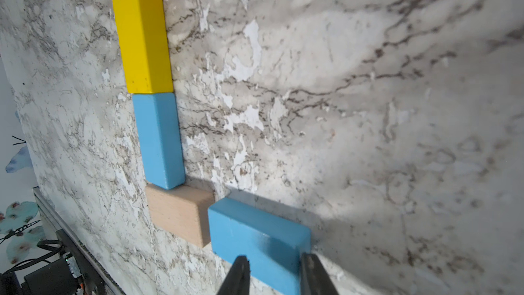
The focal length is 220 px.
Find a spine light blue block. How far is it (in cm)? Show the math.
Pixel: (155, 107)
Edges: (153, 93), (165, 188)
Size in pixels = √((165 - 153)² + (188 - 93)²) = 96 px
True size ≈ 5.7 cm
Depth = focal length × true size / size in pixels = 220 × 5.7 / 96 = 13.1 cm
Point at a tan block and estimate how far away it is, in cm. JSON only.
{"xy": [179, 205], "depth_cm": 13.9}
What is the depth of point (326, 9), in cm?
8.1
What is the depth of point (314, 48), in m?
0.09
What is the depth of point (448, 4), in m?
0.06
